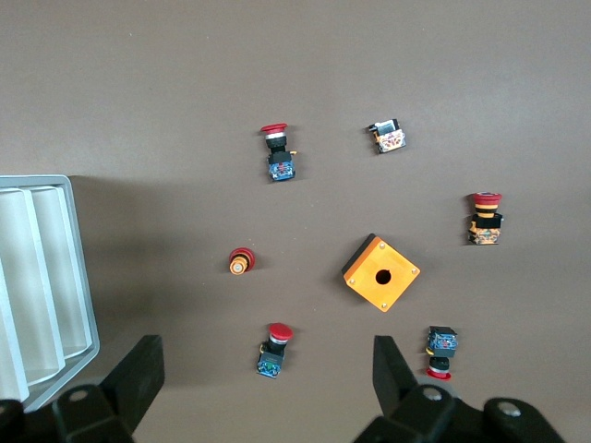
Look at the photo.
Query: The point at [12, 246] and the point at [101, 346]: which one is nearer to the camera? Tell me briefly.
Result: That's the point at [12, 246].
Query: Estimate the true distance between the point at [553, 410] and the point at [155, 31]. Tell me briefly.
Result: Just about 33.8 inches.
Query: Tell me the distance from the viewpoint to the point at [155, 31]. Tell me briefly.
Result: The depth is 19.6 inches.
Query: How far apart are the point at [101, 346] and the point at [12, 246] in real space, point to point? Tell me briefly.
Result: approx 8.6 inches
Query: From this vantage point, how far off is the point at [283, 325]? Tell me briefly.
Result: Maybe 22.1 inches.
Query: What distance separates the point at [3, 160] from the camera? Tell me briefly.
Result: It's roughly 20.6 inches from the lens.
